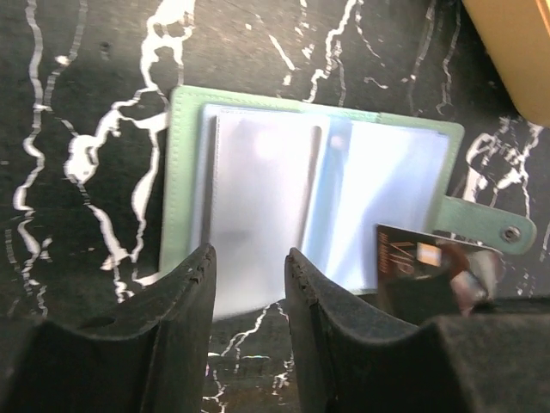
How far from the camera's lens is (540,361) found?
32mm

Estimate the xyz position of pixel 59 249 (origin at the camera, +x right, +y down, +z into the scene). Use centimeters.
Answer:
(-9.4, 1.9, 15.7)

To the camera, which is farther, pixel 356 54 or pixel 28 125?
pixel 356 54

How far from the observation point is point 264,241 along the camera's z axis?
18.8cm

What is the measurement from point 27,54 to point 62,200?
0.188 ft

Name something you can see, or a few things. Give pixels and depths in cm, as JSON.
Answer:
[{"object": "wallet", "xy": [181, 172], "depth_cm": 16.4}]

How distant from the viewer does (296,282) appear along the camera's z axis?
10.6 cm

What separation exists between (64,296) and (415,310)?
6.55 inches

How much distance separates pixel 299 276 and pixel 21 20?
0.13 meters

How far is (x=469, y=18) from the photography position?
7.66 inches

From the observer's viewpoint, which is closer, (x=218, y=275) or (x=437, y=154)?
(x=218, y=275)

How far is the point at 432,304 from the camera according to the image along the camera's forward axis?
0.581 feet

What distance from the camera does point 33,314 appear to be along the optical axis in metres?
0.16

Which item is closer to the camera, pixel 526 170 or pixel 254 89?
pixel 254 89

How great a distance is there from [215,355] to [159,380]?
0.514 ft

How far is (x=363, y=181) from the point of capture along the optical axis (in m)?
0.20

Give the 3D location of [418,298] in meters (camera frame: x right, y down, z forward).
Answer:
(0.069, 0.045, 0.182)

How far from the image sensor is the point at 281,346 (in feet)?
0.73
